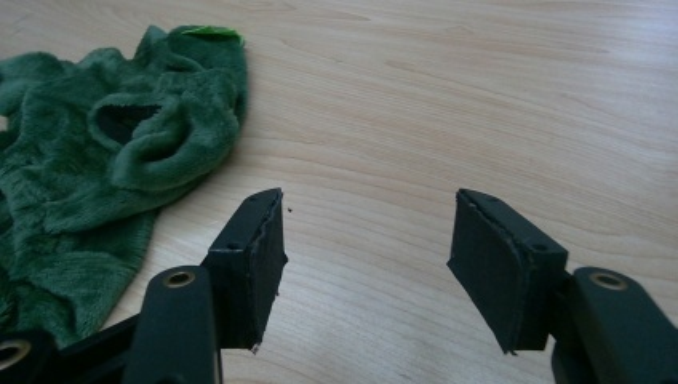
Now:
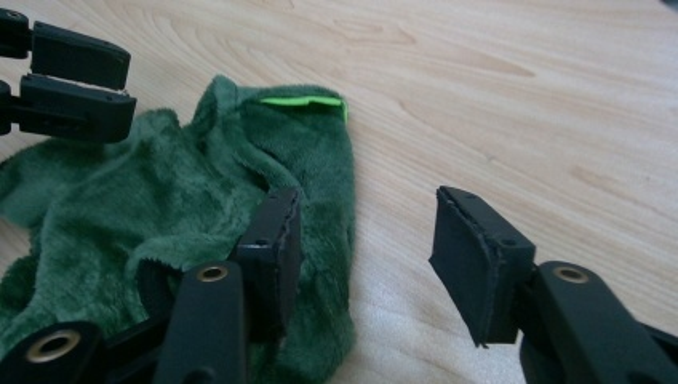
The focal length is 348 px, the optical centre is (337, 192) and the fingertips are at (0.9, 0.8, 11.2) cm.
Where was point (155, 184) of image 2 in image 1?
[106, 83]
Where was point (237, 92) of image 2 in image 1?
[165, 33]
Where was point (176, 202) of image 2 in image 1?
[122, 91]
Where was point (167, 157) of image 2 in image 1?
[114, 70]
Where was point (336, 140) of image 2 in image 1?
[234, 51]
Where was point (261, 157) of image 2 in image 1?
[181, 58]
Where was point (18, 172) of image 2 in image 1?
[0, 73]
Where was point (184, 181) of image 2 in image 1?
[128, 81]
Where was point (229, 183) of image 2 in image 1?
[158, 74]
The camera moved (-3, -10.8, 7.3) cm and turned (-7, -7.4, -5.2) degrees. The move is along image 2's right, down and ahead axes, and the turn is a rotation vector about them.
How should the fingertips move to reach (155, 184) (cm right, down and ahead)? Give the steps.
Same point in image 1: (106, 83)
Lens distortion: small
Without the rotation = (106, 83) rotated by (7, 7.4, 5.2) degrees = (169, 26)
Shift in y = 26 − 184 = -158 px
Pixels from centre = 26 − 192 = -166 px
Depth = (focal length × move down − pixels from centre × move ahead) ÷ shift = (348 × (-10.8) − (-166) × 7.3) ÷ (-158) = (-3758.4 − (-1211.8)) ÷ (-158) = -2546.6 ÷ (-158) = 16.1 cm
Right of the camera = (x − centre x) × depth ÷ focal length = (155 − 337) × 16.1 ÷ 348 = -8.4 cm
Down from the camera = (y − centre y) × depth ÷ focal length = (184 − 192) × 16.1 ÷ 348 = -0.4 cm
From the fingertips = (right, down, depth) − fingertips = (-8.4, -0.4, 16.1) − (0.9, 0.8, 11.2) = (-9.3, -1.2, 4.9) cm
If I closed now, would that point be between the fingertips? no
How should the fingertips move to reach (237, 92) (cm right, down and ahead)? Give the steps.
Same point in image 1: (165, 33)
Lens distortion: small
Without the rotation = (165, 33) rotated by (7, 7.4, 5.2) degrees = (225, -25)
Shift in y = -25 − 92 = -117 px
Pixels from centre = -25 − 192 = -217 px
Depth = (focal length × move down − pixels from centre × move ahead) ÷ shift = (348 × (-10.8) − (-217) × 7.3) ÷ (-117) = (-3758.4 − (-1584.1)) ÷ (-117) = -2174.3 ÷ (-117) = 18.6 cm
Right of the camera = (x − centre x) × depth ÷ focal length = (237 − 337) × 18.6 ÷ 348 = -5.3 cm
Down from the camera = (y − centre y) × depth ÷ focal length = (92 − 192) × 18.6 ÷ 348 = -5.3 cm
From the fingertips = (right, down, depth) − fingertips = (-5.3, -5.3, 18.6) − (0.9, 0.8, 11.2) = (-6.2, -6.1, 7.4) cm
If I closed now, would that point be between the fingertips? no
